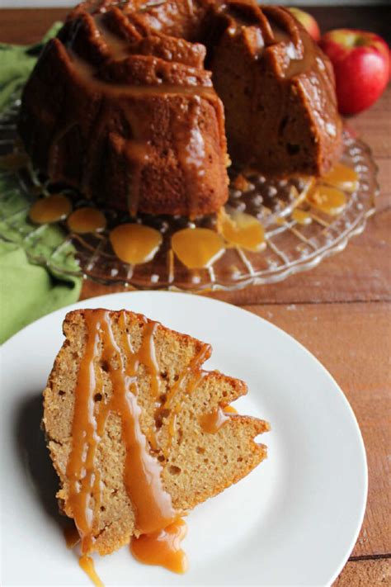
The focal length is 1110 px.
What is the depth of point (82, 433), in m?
0.443
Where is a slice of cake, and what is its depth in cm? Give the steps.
Position in the image: (140, 427)
Edge pixels: (114, 311), (162, 529)
Span in the image = sqrt((162 - 114)^2 + (529 - 311)^2) = 223 px
Actual span: about 9.0 cm
Depth = focal length * actual span / span in the image = 1110 * 9.0 / 223 = 44.8 cm
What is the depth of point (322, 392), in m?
0.480
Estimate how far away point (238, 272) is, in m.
0.579
